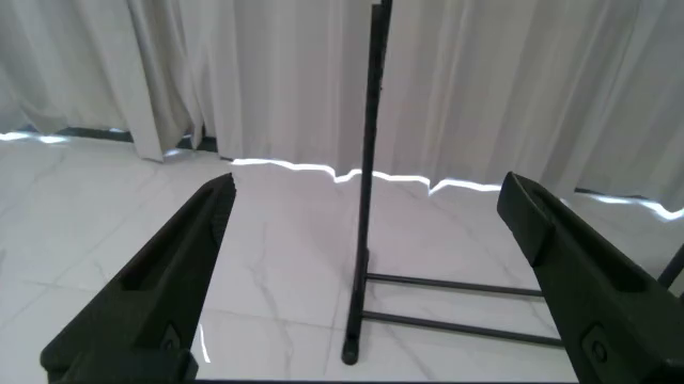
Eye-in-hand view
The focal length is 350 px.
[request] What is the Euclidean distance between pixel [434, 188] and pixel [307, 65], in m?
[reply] Approx. 0.73 metres.
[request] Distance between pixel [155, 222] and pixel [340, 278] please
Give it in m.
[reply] Approx. 0.67 metres.
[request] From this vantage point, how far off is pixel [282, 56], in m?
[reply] Approx. 1.35 metres.
